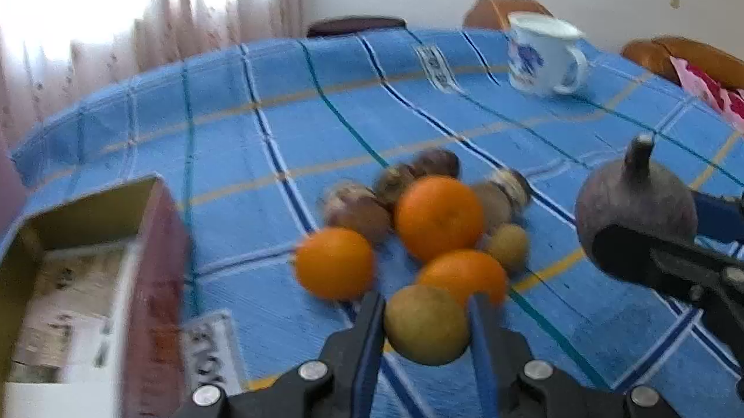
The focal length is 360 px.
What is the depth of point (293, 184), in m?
0.24
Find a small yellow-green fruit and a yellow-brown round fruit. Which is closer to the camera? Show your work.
Small yellow-green fruit: at (509, 244), depth ~ 18.3 cm
Yellow-brown round fruit: at (424, 323), depth ~ 10.2 cm
Comparison: 10.2 < 18.3
Answer: yellow-brown round fruit
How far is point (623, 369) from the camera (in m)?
0.14
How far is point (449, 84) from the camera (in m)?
0.44
